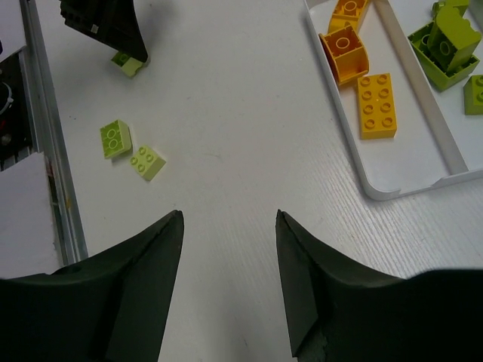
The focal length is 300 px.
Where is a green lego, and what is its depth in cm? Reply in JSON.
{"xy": [146, 162], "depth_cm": 36.4}
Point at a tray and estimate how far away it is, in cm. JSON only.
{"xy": [435, 151], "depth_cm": 28.5}
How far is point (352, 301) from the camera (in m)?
0.048
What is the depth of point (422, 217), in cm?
27.5
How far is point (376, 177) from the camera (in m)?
0.296
